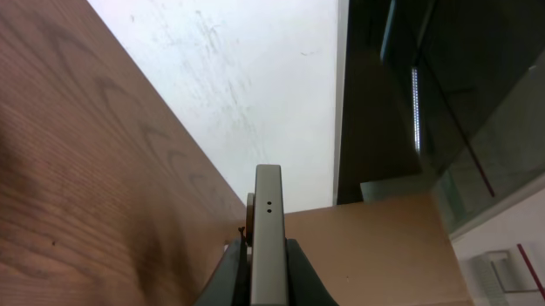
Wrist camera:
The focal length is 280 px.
nearer the camera, the point at [98, 219] or the point at [153, 235] ... The point at [98, 219].
estimated depth of the point at [87, 280] ... 326 millimetres.
closest between the point at [534, 228] and the point at [125, 208] ... The point at [125, 208].
the point at [118, 202] distance to camera ... 399 millimetres.
distance from the point at [87, 280] to the point at [534, 228] ... 2663 millimetres.
